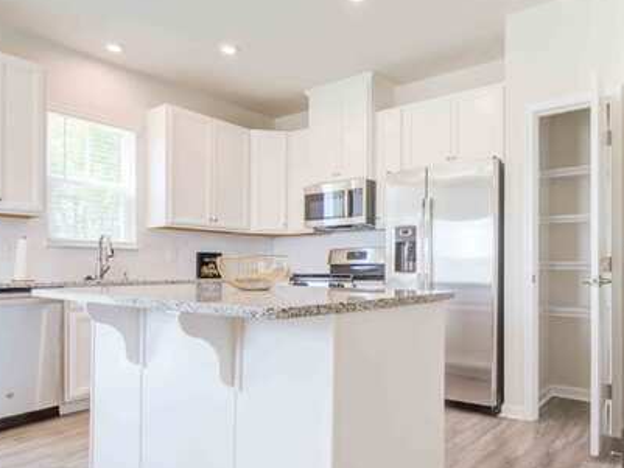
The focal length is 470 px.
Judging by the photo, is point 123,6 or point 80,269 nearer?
point 123,6

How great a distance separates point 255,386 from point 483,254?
6.95 ft

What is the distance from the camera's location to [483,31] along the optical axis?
3424 mm

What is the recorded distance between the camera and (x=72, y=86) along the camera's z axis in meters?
3.97

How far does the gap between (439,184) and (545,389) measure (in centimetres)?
176

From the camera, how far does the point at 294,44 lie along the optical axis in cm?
379

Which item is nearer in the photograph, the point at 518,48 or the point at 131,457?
the point at 131,457

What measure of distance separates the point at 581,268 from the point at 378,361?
8.27 feet

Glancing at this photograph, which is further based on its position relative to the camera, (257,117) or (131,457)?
(257,117)

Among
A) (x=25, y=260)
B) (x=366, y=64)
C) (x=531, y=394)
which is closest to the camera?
(x=531, y=394)

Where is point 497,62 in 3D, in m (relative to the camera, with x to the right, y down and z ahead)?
(1.55, -1.41, 3.87)

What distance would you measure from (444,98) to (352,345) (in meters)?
2.79

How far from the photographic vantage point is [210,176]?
14.9 ft

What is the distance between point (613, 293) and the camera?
251 cm

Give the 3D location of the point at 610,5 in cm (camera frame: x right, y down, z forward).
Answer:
(184, -140, 281)

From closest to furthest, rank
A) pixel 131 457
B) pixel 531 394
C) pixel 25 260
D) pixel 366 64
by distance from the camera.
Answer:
pixel 131 457
pixel 531 394
pixel 25 260
pixel 366 64

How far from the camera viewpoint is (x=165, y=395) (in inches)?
73.6

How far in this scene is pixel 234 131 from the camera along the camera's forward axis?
479 cm

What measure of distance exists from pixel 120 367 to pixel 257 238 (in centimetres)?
323

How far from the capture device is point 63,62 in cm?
393

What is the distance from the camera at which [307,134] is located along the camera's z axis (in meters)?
4.71

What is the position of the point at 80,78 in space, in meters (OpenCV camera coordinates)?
(-1.80, -1.21, 4.02)

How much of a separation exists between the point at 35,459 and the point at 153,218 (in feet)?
7.26
